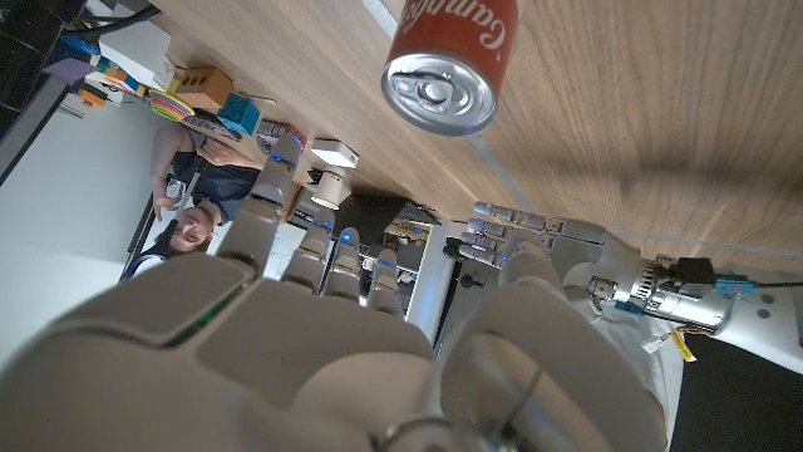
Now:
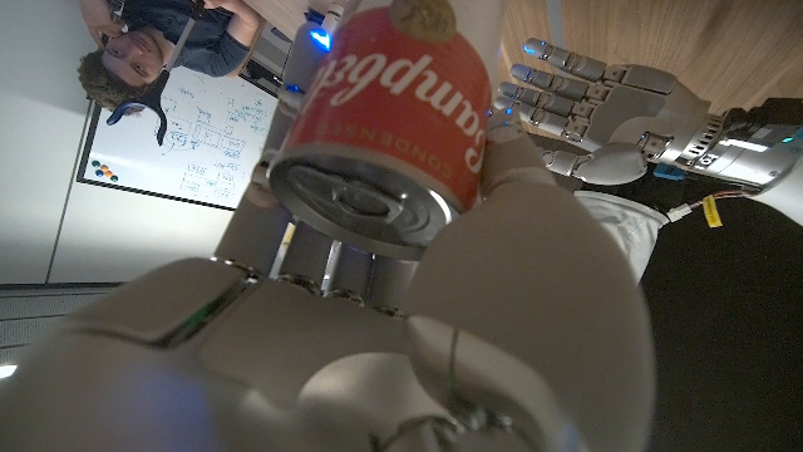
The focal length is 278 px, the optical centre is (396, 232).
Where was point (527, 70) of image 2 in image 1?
[482, 224]
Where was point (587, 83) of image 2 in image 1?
[534, 232]
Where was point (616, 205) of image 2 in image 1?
hidden
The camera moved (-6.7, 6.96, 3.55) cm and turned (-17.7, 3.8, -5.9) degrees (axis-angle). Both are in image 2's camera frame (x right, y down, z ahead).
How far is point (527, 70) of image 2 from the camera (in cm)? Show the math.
Match in image 1: (482, 224)
Lens distortion: small, but non-square pixels can throw off triangulation
Estimated depth ≈ 37.2 cm
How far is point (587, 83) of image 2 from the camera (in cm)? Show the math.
Match in image 1: (534, 232)
Lens distortion: small, but non-square pixels can throw off triangulation
Estimated depth ≈ 33.5 cm
